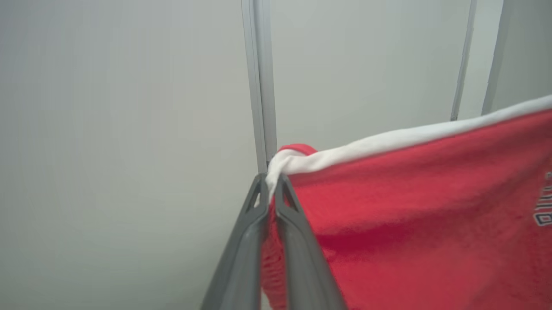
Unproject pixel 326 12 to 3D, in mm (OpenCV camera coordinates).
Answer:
(136, -414, 562)

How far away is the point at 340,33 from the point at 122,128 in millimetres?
614

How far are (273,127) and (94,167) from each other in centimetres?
43.0

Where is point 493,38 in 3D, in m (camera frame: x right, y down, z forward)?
(0.762, -0.445, 0.690)

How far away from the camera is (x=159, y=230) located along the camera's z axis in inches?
20.57

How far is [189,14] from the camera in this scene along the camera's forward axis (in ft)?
1.387

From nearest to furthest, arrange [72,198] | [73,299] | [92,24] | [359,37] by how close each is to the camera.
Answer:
[92,24] < [72,198] < [73,299] < [359,37]

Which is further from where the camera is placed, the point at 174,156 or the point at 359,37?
the point at 359,37

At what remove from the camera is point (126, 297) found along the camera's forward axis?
523 millimetres

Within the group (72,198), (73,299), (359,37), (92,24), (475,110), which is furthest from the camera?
(475,110)

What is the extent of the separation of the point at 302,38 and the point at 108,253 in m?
0.724

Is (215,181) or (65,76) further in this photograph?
(215,181)

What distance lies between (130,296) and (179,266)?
0.134m

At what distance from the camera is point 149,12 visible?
1.273 ft

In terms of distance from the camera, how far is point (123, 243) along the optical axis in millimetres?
488

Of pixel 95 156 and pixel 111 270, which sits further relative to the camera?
pixel 111 270

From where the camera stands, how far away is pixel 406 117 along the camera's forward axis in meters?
0.814

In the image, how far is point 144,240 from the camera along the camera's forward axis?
510 mm

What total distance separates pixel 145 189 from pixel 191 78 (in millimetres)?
273

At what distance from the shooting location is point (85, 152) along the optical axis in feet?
1.327

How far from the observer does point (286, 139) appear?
0.649m

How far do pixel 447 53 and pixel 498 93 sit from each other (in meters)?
0.241

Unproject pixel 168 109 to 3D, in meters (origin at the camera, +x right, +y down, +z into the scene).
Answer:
(-0.236, -0.123, 0.459)
